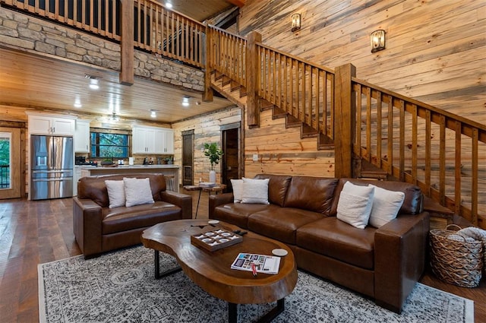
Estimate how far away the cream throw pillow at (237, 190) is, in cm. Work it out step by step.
Edge pixels: (236, 179), (237, 202)
Real size ≈ 34.7 cm
Size in the image = √((237 - 236)² + (202 - 179)²) = 23 px
Focal length ≈ 230 px
Distance = focal length × real size / size in the image = 230 × 34.7 / 23 = 347.0 cm
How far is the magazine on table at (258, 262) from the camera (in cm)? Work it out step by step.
Edge pixels: (233, 261), (279, 266)
Real size ≈ 30.1 cm
Size in the image = √((279 - 233)² + (266 - 261)²) = 46 px
Distance = focal length × real size / size in the image = 230 × 30.1 / 46 = 150.5 cm
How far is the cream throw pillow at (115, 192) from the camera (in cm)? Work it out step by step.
Edge pixels: (113, 180), (118, 207)
Real size ≈ 37.6 cm
Size in the image = √((118 - 113)² + (207 - 180)²) = 27 px
Distance = focal length × real size / size in the image = 230 × 37.6 / 27 = 320.3 cm
